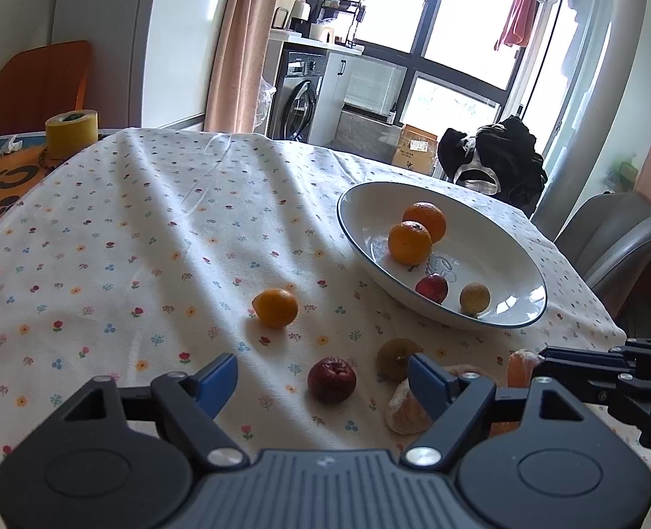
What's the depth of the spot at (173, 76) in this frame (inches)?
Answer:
32.7 in
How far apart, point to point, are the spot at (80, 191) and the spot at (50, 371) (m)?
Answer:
0.214 m
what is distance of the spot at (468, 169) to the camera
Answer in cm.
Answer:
115.8 cm
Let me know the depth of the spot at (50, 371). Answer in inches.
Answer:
5.4 in
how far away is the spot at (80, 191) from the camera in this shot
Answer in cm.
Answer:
27.3 cm
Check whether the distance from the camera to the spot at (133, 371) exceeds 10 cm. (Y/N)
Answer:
Y
